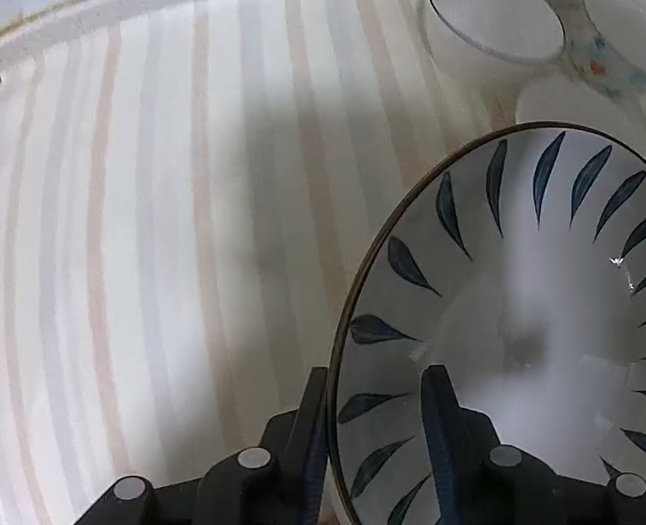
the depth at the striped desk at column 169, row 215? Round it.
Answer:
11 in
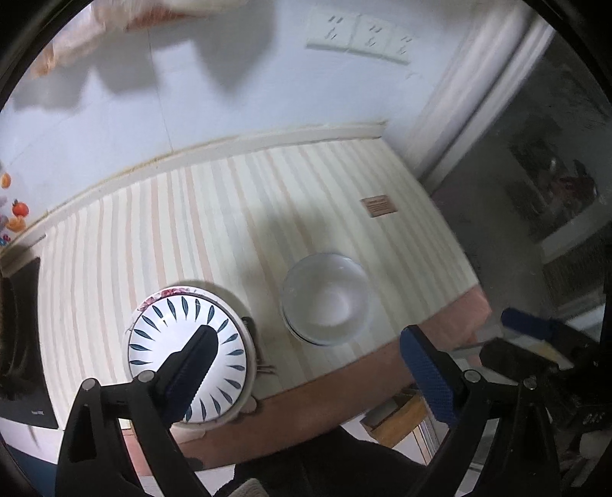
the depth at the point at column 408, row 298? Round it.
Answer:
16 in
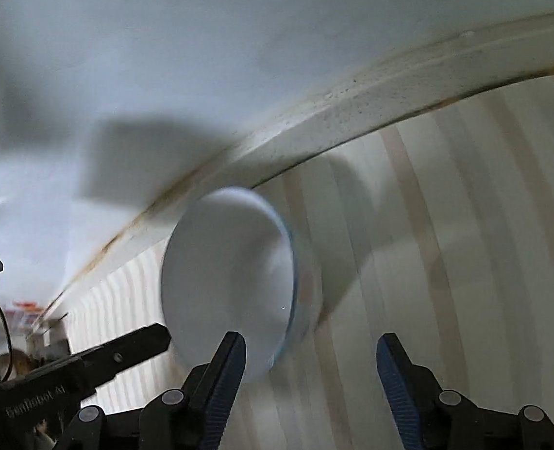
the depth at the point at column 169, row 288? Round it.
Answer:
7 in
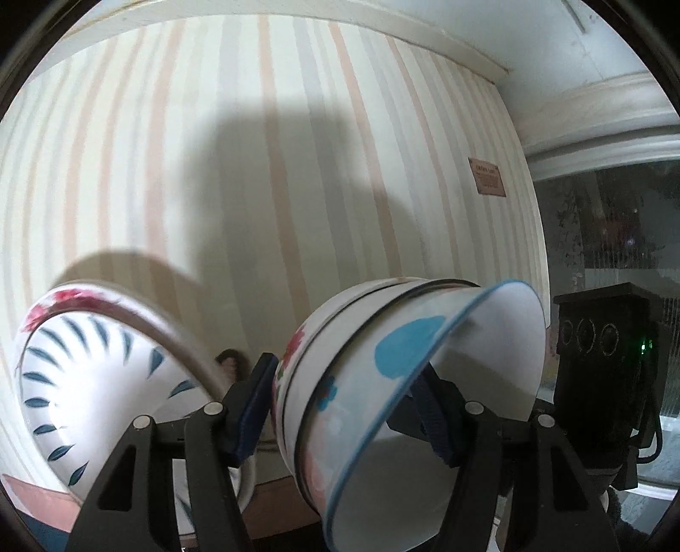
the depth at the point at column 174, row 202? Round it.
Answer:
6 in
